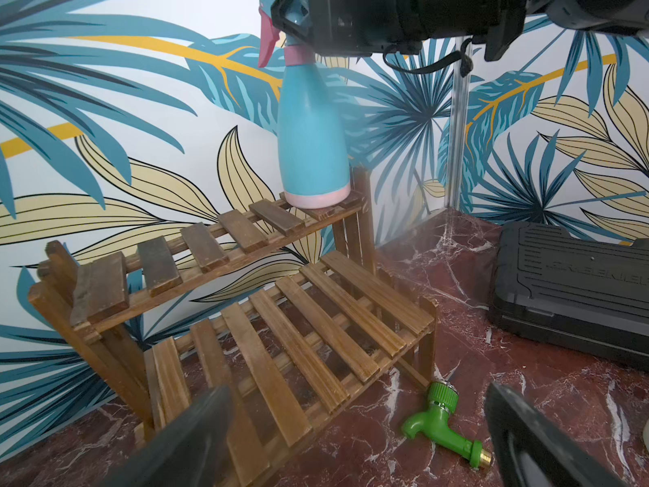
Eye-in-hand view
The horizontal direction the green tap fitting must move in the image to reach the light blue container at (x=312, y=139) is left.
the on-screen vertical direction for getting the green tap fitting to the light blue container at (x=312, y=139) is up
